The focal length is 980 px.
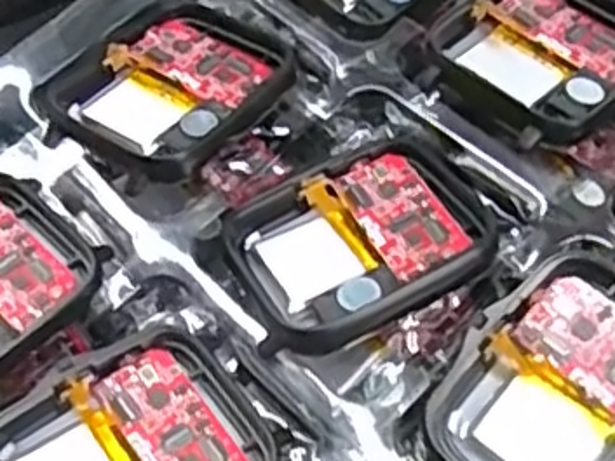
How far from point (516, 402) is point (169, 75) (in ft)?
0.31

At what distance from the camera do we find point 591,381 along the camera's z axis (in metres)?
0.16

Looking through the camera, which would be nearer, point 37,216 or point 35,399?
point 35,399

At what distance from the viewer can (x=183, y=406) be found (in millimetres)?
171

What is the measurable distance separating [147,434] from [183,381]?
1.1 centimetres

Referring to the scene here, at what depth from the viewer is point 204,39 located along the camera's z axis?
205mm

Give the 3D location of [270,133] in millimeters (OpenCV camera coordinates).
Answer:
(-8, -20, 204)

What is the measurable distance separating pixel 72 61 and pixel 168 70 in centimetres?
2.0

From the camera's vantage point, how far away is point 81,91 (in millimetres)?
199

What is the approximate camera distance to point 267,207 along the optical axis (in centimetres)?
18.8

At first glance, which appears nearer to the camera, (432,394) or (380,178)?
(432,394)

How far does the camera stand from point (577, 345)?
16.3 centimetres

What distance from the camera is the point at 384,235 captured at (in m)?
0.18

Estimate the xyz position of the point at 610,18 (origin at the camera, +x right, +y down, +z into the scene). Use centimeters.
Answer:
(6.4, -4.5, 20.5)

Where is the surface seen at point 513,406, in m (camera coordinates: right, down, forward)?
(0.034, 0.029, 0.164)

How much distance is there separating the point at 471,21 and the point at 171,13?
0.211 ft

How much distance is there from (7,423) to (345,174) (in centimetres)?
7.6

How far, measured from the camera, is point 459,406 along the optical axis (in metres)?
0.17

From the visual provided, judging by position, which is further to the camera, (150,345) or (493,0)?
(493,0)

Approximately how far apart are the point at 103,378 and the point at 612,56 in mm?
117

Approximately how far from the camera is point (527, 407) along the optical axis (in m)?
0.16
